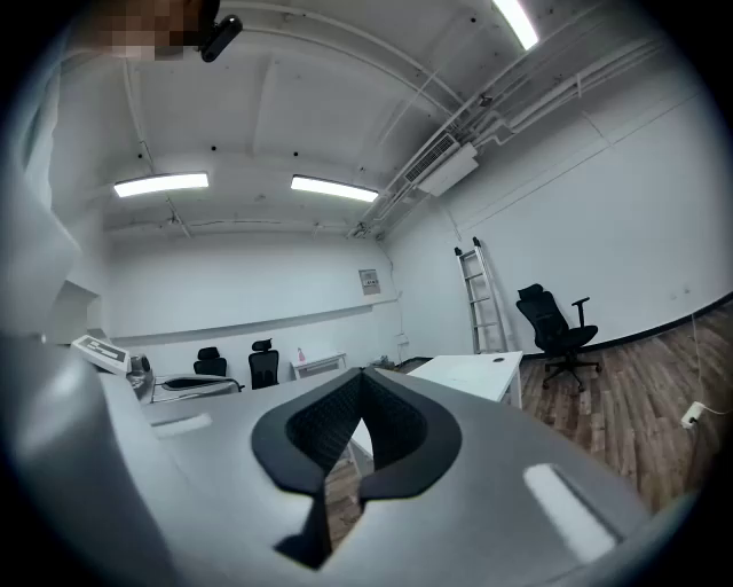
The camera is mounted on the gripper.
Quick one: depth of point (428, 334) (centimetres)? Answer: Maybe 297.6 cm.
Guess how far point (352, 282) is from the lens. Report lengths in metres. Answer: 3.150 m, roughly.
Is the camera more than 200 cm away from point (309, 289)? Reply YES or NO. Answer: YES
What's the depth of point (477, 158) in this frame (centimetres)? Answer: Maybe 187.7 cm.
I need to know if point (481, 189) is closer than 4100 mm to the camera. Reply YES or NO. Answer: YES
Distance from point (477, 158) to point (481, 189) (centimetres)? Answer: It's about 48.8 cm.
